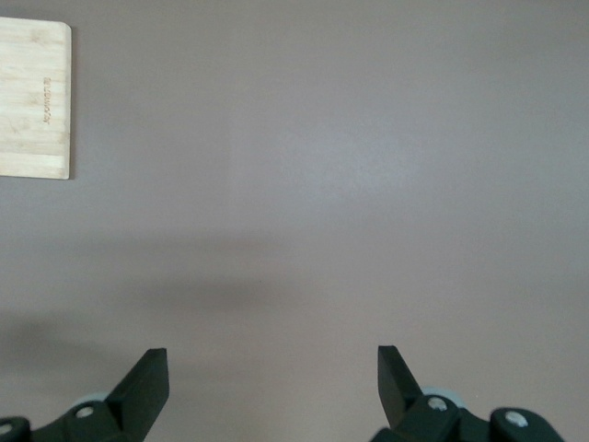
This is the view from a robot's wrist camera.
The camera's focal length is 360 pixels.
Pixel (335, 250) and pixel (30, 193): distance?
(A) 1.07 m (B) 0.51 m (C) 1.55 m (D) 0.74 m
(B)
Is pixel (335, 250) more than 1 m from where the picture was taken?
(A) No (B) Yes
(A)
Pixel (514, 343) to pixel (225, 89), how far?
(A) 0.19 m (B) 0.65 m (C) 0.43 m (D) 0.29 m
(B)
